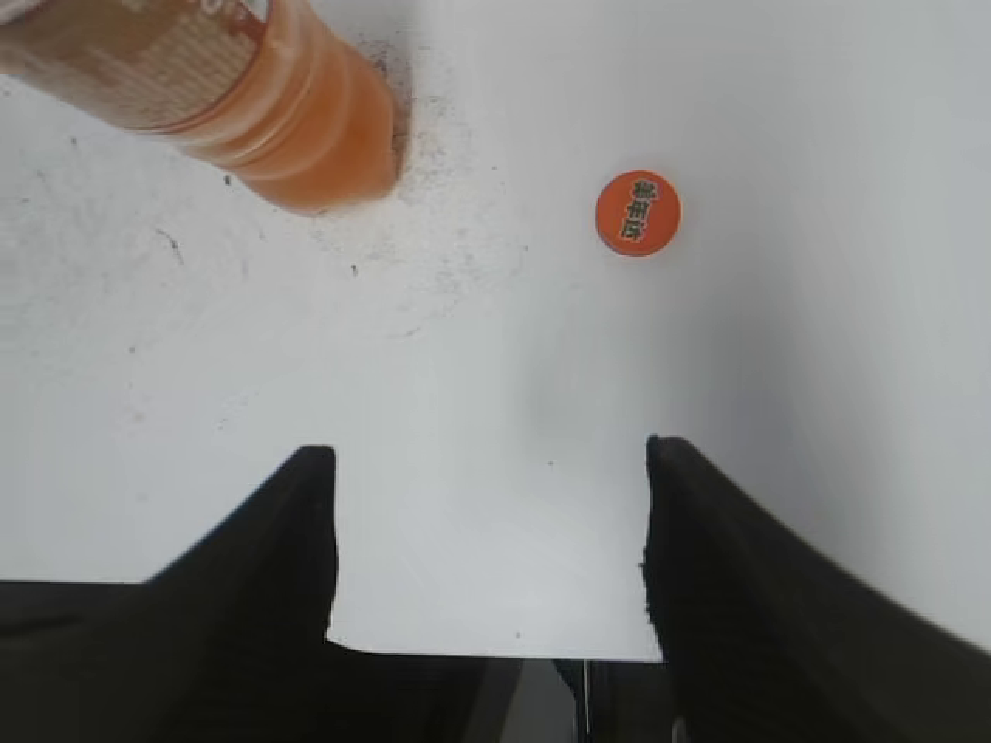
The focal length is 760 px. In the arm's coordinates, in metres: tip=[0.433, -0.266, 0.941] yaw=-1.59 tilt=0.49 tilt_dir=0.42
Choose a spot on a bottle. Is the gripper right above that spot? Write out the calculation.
Bottle: pixel (245, 84)
Where the gripper would land: (577, 418)
Gap right in the image: about -0.071 m
Gap up in the image: about 0.089 m
Image right, in the arm's axes = (cos(yaw), sin(yaw)) = (cos(-1.59), sin(-1.59)) = (-0.019, -1.000)
Image up, in the arm's axes = (-sin(yaw), cos(yaw)) = (1.000, -0.019)
Move = gap right * image right + gap up * image up = -0.071 * (-0.019, -1.000) + 0.089 * (1.000, -0.019) = (0.090, 0.069) m
Target = tip + move = (0.433, -0.266) + (0.090, 0.069) = (0.523, -0.197) m
Distance to move = sqrt(0.090^2 + 0.069^2) = 0.113 m
Lined up (within 0.02 m)? 0.113 >= 0.02, so no
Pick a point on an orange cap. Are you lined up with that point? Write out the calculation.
Orange cap: pixel (638, 209)
Where the gripper would land: (577, 418)
Gap right in the image: about 0.022 m
Gap up in the image: about 0.072 m
Image right, in the arm's axes = (cos(yaw), sin(yaw)) = (cos(-1.59), sin(-1.59)) = (-0.019, -1.000)
Image up, in the arm's axes = (-sin(yaw), cos(yaw)) = (1.000, -0.019)
Move = gap right * image right + gap up * image up = 0.022 * (-0.019, -1.000) + 0.072 * (1.000, -0.019) = (0.072, -0.023) m
Target = tip + move = (0.433, -0.266) + (0.072, -0.023) = (0.505, -0.289) m
Distance to move = sqrt(0.072^2 + (-0.023)^2) = 0.076 m
Lined up (within 0.02 m)? 0.076 >= 0.02, so no
